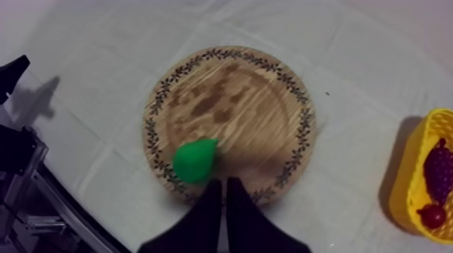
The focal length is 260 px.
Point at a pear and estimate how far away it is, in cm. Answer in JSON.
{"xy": [195, 159], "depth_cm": 38.2}
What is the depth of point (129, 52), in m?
0.51
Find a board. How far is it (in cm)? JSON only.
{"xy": [236, 101], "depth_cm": 46.4}
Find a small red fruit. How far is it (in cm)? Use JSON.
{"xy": [431, 216], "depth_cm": 36.2}
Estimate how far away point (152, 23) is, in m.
0.53
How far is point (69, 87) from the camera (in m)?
0.49
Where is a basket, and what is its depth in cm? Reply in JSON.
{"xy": [404, 182], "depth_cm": 34.4}
